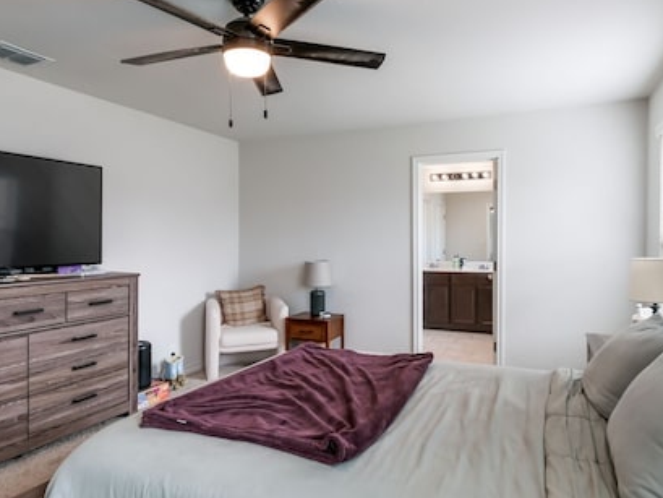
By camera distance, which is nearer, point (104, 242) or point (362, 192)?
point (104, 242)

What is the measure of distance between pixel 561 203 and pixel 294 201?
107 inches

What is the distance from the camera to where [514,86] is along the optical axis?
333 cm

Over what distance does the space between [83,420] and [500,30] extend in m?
3.58

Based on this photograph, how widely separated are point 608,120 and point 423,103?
1.60 m

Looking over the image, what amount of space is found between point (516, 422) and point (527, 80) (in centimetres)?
255

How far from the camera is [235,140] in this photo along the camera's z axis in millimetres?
5185

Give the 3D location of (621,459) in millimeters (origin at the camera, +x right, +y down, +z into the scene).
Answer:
(776, 561, 1150)

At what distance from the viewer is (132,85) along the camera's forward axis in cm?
340

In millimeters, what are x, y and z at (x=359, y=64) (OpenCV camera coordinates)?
(140, -896, 2156)

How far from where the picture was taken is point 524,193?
3982 mm

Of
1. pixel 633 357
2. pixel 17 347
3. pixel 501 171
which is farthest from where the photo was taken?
pixel 501 171

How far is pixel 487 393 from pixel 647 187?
2.74m

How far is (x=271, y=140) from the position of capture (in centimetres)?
510

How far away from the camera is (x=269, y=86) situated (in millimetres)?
2509

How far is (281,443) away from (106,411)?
234 cm

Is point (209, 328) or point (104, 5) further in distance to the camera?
point (209, 328)

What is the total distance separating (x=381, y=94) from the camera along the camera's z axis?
3.53 metres

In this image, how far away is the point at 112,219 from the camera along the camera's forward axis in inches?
153

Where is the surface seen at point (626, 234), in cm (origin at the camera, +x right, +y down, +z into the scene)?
(253, -13, 368)

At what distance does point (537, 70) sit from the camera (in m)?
3.01

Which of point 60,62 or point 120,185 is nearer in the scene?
point 60,62

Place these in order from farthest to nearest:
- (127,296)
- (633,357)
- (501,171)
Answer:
(501,171), (127,296), (633,357)
